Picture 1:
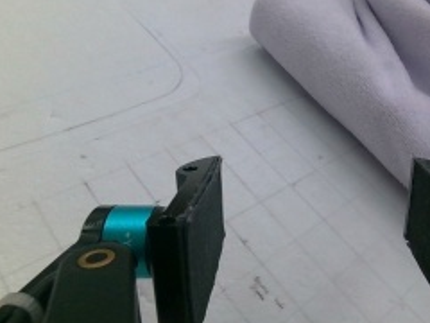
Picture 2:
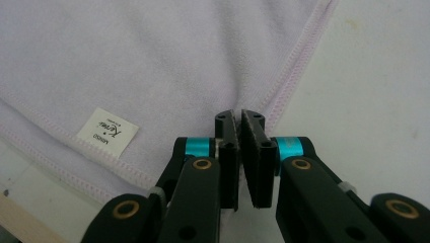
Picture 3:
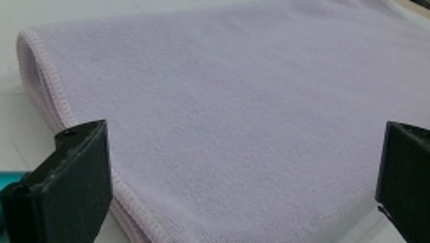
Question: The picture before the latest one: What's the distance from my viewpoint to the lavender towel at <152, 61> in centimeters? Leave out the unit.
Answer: 14.6

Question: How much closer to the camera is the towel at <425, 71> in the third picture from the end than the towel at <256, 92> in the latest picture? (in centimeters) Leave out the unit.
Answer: 3.6

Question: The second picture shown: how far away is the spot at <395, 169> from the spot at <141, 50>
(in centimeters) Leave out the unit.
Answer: 16.2

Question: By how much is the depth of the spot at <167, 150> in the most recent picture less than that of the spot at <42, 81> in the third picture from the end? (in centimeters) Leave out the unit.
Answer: 3.5

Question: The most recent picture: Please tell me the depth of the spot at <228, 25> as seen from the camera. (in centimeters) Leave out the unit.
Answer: 27.5

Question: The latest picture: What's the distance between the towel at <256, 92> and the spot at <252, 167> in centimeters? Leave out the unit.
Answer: 6.5

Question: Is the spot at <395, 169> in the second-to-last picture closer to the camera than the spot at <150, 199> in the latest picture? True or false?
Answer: true

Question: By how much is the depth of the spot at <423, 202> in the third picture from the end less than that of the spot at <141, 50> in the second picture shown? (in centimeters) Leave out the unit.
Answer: 6.2

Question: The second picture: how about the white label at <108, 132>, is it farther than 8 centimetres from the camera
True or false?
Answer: true

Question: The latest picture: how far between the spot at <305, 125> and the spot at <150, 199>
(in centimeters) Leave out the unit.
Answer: 10.8

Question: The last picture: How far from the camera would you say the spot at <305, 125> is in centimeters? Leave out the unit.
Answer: 21.6

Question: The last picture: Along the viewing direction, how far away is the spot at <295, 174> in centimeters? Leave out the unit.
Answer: 18.3

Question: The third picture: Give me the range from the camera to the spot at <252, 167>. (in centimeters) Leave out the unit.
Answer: 18.1

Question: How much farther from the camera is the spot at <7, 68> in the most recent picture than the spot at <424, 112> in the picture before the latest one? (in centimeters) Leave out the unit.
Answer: 10.8

